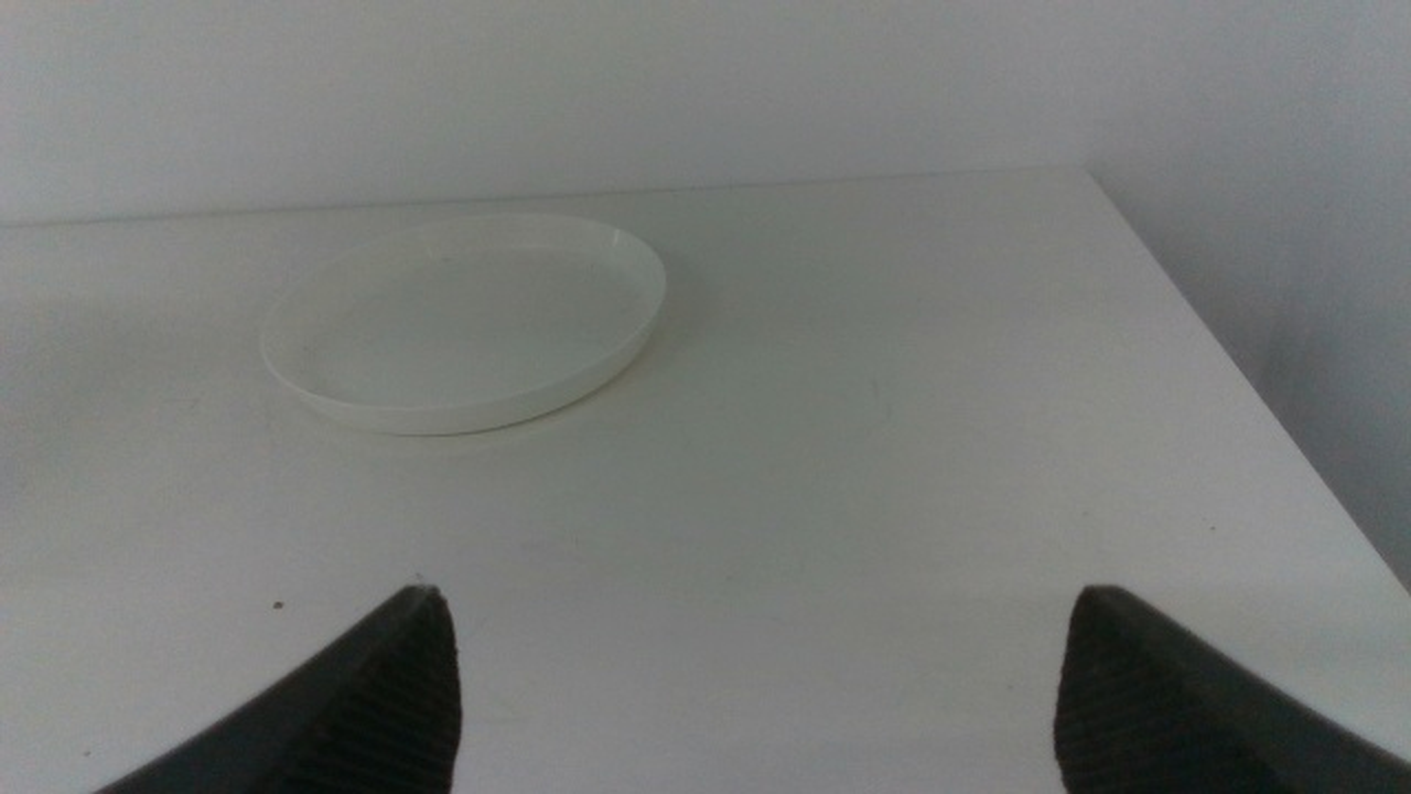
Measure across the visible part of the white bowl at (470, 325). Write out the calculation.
True size ≈ 18.4 cm
Edges: (269, 369), (667, 281)
Size in the image = √((667 - 269)² + (369 - 281)²) = 408 px
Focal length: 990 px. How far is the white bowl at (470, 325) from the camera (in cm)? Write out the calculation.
Distance from the camera = focal length × true size / size in the image = 990 × 18.4 / 408 = 44.6 cm
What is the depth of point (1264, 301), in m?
0.655
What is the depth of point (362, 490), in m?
0.387
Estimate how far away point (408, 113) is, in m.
0.594
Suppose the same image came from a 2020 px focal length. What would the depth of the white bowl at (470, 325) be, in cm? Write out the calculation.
Distance from the camera = focal length × true size / size in the image = 2020 × 18.4 / 408 = 91.1 cm
